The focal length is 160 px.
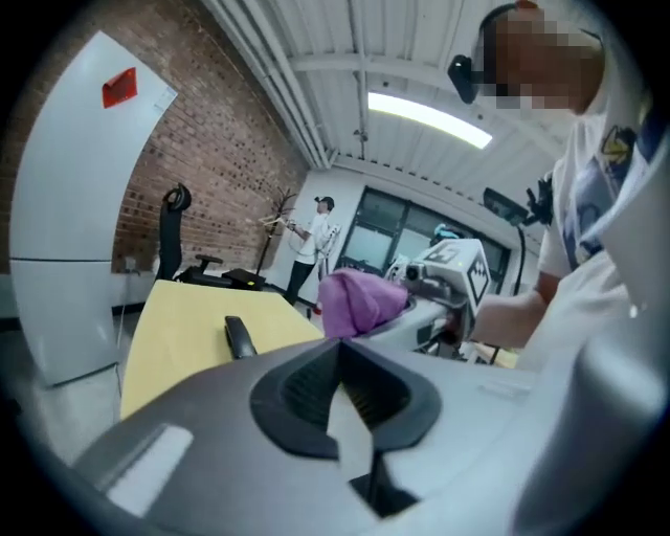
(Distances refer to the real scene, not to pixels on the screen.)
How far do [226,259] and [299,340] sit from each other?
190.0 centimetres

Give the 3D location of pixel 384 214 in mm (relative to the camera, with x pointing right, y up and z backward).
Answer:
(911, 950, -2961)

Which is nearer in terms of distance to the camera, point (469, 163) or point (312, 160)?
point (469, 163)

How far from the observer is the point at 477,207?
226.2 cm

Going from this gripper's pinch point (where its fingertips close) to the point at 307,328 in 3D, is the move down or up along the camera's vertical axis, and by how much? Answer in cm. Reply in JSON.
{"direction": "down", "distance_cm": 21.7}

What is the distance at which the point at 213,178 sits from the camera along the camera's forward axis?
120.2 cm

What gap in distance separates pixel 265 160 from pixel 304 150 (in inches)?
32.45

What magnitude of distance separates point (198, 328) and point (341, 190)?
294.6 centimetres

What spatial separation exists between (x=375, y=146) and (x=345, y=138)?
0.48m

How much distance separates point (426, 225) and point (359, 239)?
54.00 inches

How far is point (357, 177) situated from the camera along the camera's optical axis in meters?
2.77

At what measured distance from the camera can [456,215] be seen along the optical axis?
100.69 inches

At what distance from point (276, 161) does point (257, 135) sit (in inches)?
21.50

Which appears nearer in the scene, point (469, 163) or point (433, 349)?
point (433, 349)

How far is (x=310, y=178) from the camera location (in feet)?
9.45

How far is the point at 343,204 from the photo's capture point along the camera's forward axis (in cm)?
281.1

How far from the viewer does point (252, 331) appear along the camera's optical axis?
0.45 metres

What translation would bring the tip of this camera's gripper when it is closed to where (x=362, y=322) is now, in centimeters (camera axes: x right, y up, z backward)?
(1.4, -0.1, -2.5)

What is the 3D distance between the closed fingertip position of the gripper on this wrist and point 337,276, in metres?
0.07

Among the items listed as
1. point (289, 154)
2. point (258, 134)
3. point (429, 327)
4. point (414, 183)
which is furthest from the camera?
point (414, 183)

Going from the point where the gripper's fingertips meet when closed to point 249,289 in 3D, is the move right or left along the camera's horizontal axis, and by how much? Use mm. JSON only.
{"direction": "left", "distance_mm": 914}

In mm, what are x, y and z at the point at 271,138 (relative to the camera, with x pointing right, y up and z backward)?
(-857, 1600, -1649)

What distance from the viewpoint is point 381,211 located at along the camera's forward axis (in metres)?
2.97

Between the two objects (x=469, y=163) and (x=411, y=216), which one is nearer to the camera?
(x=469, y=163)

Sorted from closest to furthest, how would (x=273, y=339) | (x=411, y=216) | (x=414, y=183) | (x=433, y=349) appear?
(x=433, y=349) < (x=273, y=339) < (x=414, y=183) < (x=411, y=216)

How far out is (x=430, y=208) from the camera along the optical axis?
2813mm

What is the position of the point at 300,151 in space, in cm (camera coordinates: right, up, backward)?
(-63.7, 191.2, -235.7)
